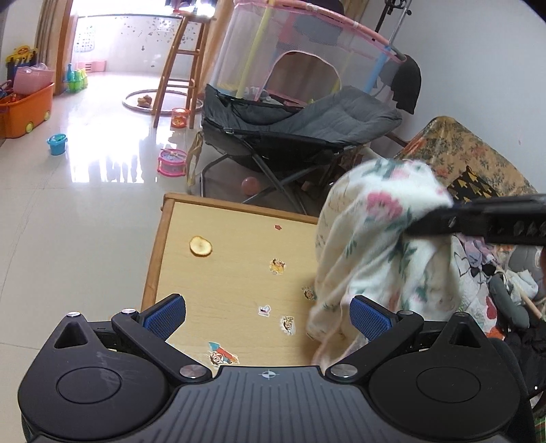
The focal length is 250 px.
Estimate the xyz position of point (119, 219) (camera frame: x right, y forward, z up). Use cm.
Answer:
(-65.7, 97.0, 7.6)

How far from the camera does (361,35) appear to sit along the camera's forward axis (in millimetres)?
1021

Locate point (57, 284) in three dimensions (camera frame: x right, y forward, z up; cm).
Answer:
(-75.1, 65.0, -16.6)

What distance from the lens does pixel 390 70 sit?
1.228 metres

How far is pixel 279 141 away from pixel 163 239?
610 mm

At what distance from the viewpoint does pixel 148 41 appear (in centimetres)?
263.1

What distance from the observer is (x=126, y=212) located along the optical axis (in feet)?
3.320

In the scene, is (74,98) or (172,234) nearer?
(172,234)

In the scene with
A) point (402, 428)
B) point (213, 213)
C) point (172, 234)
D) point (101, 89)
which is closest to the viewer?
point (402, 428)

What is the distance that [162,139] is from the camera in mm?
1570

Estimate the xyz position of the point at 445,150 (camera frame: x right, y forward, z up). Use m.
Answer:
(1.114, 1.294, 0.557)

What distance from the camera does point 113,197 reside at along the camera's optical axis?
3.429 feet

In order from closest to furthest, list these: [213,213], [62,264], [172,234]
[172,234] < [213,213] < [62,264]

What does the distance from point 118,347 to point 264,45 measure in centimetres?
157.2

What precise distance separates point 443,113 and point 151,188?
1.950m

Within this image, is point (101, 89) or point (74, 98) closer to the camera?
point (74, 98)

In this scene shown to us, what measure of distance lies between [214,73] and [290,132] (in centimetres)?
112.2

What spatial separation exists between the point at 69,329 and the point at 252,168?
1.007 meters

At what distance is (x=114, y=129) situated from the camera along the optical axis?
1.497 meters

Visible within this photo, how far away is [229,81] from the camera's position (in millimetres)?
1609

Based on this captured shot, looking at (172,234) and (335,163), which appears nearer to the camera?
(172,234)

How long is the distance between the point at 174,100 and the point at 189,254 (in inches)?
90.76

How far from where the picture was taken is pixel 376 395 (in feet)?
0.161
